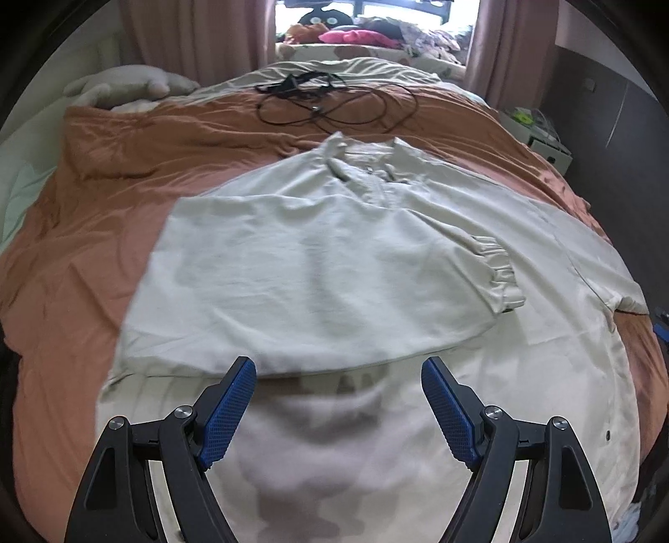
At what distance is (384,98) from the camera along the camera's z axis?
523mm

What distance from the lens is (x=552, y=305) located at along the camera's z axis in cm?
25.7

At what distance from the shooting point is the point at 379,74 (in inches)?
29.56

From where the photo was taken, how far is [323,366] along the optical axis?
22.1 centimetres

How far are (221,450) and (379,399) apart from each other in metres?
0.16

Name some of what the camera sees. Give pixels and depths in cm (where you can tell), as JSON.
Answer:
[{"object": "gathered cuff", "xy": [499, 272], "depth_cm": 26.9}, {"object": "cream shirt", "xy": [317, 267], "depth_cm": 28.8}, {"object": "window", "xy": [376, 10]}]

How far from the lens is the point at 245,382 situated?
0.10 meters

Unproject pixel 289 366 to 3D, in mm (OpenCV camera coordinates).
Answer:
(-42, 67, 220)

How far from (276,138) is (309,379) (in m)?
0.50

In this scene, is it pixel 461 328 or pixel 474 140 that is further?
pixel 474 140

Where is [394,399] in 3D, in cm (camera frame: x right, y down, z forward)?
(5.0, 9.2, 20.3)

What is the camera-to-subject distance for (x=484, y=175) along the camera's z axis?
18.36 inches

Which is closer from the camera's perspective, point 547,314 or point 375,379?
point 375,379

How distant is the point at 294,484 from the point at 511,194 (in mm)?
574

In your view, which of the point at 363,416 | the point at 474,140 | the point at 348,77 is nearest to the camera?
the point at 363,416

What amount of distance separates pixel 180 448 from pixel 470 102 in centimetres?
103.0

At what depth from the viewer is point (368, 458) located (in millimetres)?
172

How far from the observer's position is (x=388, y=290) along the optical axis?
10.62 inches
